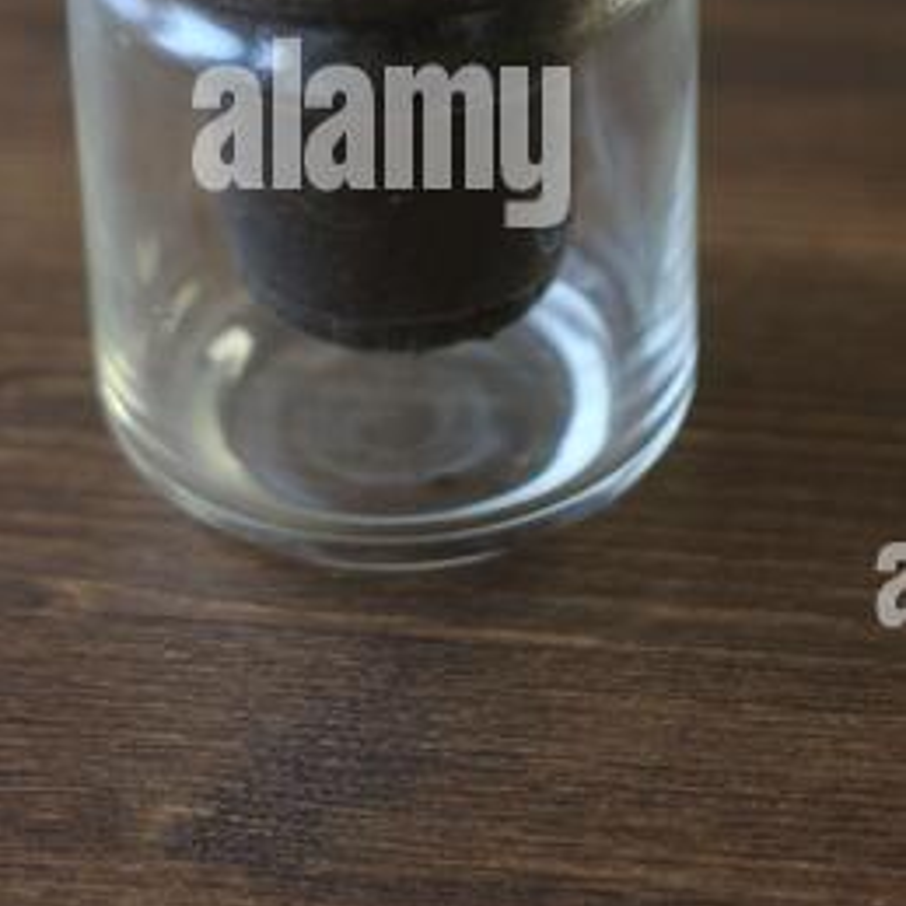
Determine the length of the glass jar base at (x=397, y=435). (in metres) Just the number.
=> 0.087
